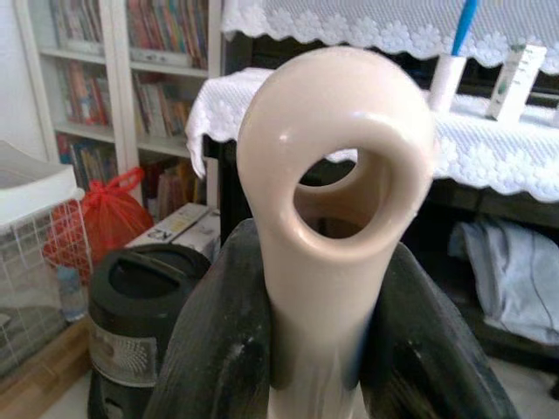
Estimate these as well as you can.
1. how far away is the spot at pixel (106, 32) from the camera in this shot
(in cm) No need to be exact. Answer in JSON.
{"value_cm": 103}
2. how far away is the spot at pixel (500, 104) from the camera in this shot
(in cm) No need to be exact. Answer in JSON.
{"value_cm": 61}
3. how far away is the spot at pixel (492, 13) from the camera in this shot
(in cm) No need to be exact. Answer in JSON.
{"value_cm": 71}
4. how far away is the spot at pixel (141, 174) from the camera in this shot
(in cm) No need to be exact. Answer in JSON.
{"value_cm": 119}
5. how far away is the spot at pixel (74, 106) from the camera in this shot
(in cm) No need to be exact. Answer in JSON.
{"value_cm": 124}
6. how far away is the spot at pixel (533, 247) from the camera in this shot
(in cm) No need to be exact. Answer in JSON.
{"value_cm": 65}
